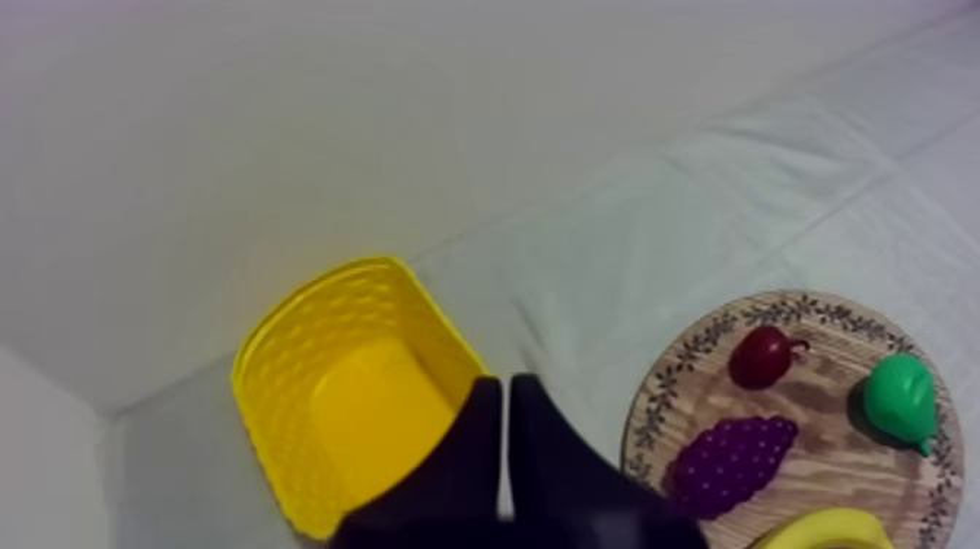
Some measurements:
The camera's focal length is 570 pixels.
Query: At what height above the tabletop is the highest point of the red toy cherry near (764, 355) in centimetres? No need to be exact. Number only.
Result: 5
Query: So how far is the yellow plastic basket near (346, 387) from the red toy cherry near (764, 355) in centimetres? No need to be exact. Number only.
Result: 41
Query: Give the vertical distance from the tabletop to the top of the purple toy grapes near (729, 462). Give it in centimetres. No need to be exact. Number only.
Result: 5
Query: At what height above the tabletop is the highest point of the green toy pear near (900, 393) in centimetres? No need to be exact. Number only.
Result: 6
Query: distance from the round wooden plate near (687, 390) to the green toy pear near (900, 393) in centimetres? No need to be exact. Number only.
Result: 20
